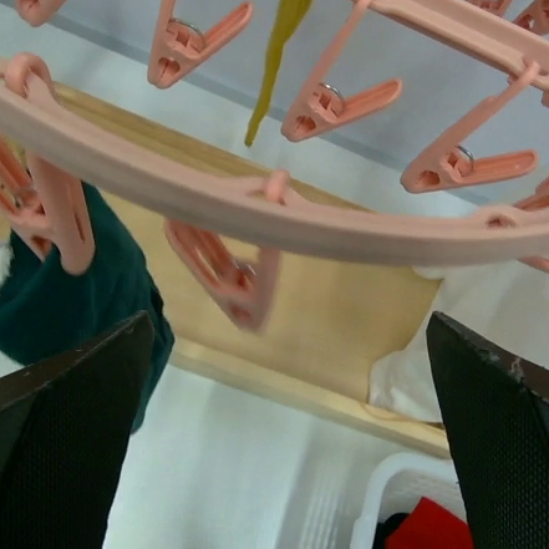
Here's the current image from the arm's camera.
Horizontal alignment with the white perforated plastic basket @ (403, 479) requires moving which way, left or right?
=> Right.
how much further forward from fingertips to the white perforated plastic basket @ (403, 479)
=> 4.1 cm.
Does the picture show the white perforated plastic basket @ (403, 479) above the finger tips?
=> No.
